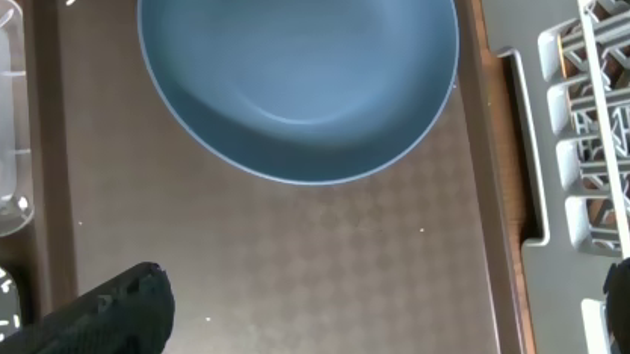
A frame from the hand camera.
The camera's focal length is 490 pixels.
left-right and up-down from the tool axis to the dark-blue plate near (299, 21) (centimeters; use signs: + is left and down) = (6.1, 2.4)
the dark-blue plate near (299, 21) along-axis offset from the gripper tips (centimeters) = 27.3
